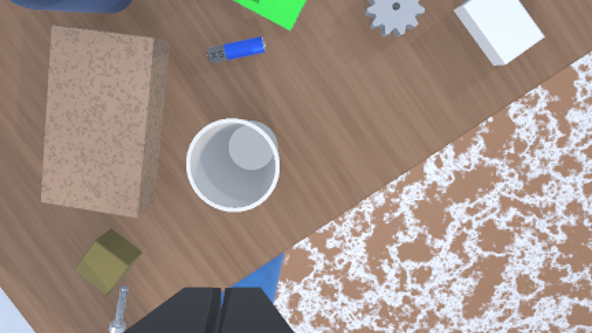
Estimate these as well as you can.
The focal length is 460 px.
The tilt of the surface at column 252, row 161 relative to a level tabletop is 1 degree.
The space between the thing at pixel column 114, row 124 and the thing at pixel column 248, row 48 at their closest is 37 mm.
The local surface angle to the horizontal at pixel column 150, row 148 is 89 degrees.
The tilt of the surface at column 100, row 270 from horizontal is 0 degrees.
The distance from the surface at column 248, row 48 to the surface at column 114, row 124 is 132 mm.
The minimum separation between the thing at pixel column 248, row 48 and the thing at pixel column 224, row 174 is 56 mm.
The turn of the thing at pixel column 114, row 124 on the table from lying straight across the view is 82 degrees.
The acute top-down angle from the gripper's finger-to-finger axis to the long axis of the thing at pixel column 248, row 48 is 12 degrees.
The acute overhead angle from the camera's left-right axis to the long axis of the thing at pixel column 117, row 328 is 77 degrees.
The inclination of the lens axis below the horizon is 79 degrees.
